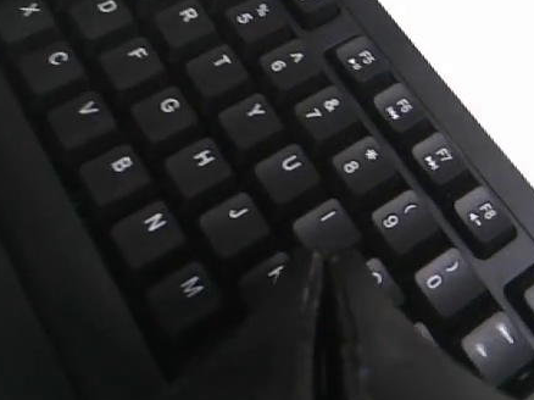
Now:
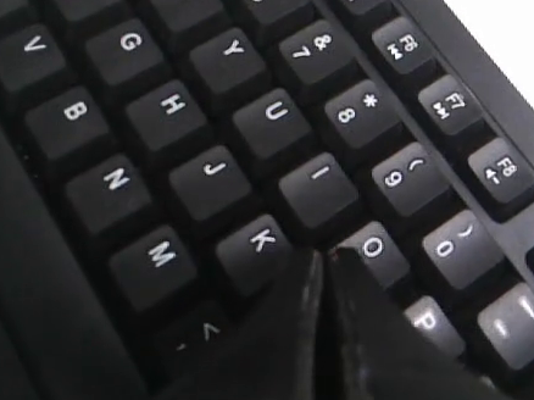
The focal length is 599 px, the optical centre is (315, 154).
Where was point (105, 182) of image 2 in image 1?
[145, 225]
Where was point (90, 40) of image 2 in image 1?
[136, 105]
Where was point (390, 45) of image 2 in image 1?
[389, 107]
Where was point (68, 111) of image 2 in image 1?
[116, 164]
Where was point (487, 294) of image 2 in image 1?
[470, 321]
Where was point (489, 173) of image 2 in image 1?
[472, 217]
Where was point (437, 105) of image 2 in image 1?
[428, 158]
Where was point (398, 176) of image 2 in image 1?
[394, 218]
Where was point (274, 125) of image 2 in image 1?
[290, 175]
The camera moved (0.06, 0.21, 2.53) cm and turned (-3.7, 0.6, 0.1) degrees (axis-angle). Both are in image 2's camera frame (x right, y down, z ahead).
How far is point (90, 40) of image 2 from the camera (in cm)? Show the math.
Match in image 1: (136, 105)
Lens distortion: small
Corrected for the turn = (136, 105) rotated by (3.7, -0.6, -0.1) degrees = (128, 66)
Disparity in x = 128 - 90 = 38 px
Pixels from centre = 128 - 315 = -187 px
Depth = (focal length * move right - pixels from centre * move ahead) / disparity = (599 * 0.06 - (-187) * 2.53) / 38 = (35.94 - (-473.11)) / 38 = 509.05 / 38 = 13.4 cm
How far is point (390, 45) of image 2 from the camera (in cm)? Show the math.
Match in image 1: (389, 107)
Lens distortion: small
Corrected for the turn = (389, 107) rotated by (3.7, -0.6, -0.1) degrees = (383, 68)
Disparity in y = 68 - 45 = 23 px
Pixels from centre = 68 - 154 = -86 px
Depth = (focal length * move down - pixels from centre * move ahead) / disparity = (599 * 0.21 - (-86) * 2.53) / 23 = (125.79 - (-217.58)) / 23 = 343.37 / 23 = 14.9 cm
